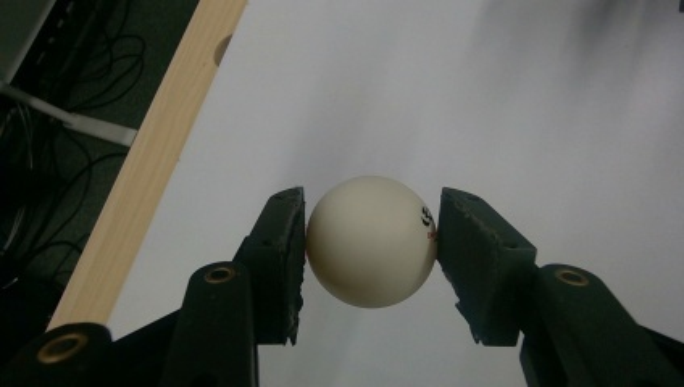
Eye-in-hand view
Operator: Compared with the small round white ball at (371, 241), is the spot at pixel (420, 129) farther from the camera?
A) No B) Yes
Robot: B) Yes
Operator: delta depth the spot at pixel (92, 160) vs the spot at pixel (354, 263)?
A) 1909 millimeters B) 1251 millimeters C) 2912 millimeters
Robot: B) 1251 millimeters
Operator: need distance the small round white ball at (371, 241) to the spot at pixel (649, 100)
A) 309 millimeters B) 1464 millimeters C) 3189 millimeters D) 673 millimeters
Robot: A) 309 millimeters
Operator: How far from the spot at pixel (354, 263) is the spot at pixel (420, 129)?
A) 255 millimeters B) 2174 millimeters C) 1064 millimeters D) 521 millimeters
Robot: A) 255 millimeters
Operator: What's the straight distance from the spot at pixel (218, 278) over to the spot at pixel (187, 274)?
A) 800 millimeters B) 1284 millimeters C) 311 millimeters D) 499 millimeters
Robot: C) 311 millimeters
